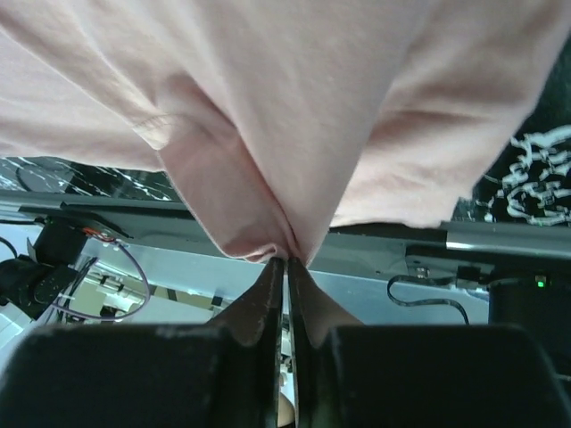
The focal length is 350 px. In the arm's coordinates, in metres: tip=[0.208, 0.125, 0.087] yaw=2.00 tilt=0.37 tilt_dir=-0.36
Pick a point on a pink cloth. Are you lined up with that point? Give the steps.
Pink cloth: pixel (259, 100)
Spot straight below the gripper: (295, 227)
Error right in the picture ≈ -0.027 m
Error up in the picture ≈ 0.031 m
Picture right, in the arm's axes = (cos(yaw), sin(yaw)) = (cos(2.00), sin(2.00)) = (-0.416, 0.909)
Picture up, in the arm's axes = (-sin(yaw), cos(yaw)) = (-0.909, -0.416)
Move = error right × picture right + error up × picture up = -0.027 × (-0.416, 0.909) + 0.031 × (-0.909, -0.416) = (-0.017, -0.037) m
Goal = tip + move = (0.208, 0.125) + (-0.017, -0.037) = (0.191, 0.088) m
Length of the move = √((-0.017)² + (-0.037)²) = 0.041 m
Lined up (within 0.02 m)? 0.041 ≥ 0.02, so no
